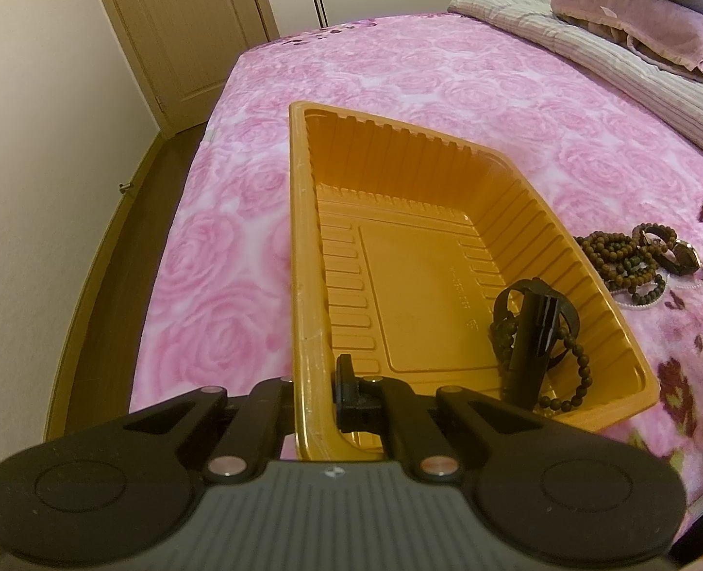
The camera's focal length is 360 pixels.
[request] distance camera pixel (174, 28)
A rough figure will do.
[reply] From where the picture was taken, pixel (174, 28) is about 147 cm away.
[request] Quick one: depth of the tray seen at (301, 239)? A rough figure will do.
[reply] The tray seen at (301, 239) is at a depth of 15 cm.
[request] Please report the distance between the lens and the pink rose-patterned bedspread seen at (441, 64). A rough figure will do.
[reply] The pink rose-patterned bedspread seen at (441, 64) is at a depth of 65 cm.
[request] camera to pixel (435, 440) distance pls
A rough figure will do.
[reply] The range from the camera to pixel (435, 440) is 7 cm.
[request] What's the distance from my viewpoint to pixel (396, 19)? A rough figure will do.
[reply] In this image, the depth of pixel (396, 19) is roughly 98 cm.
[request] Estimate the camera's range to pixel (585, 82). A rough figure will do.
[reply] The range from the camera to pixel (585, 82) is 54 cm.
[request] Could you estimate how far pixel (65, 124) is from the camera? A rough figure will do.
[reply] The image puts pixel (65, 124) at a depth of 103 cm.
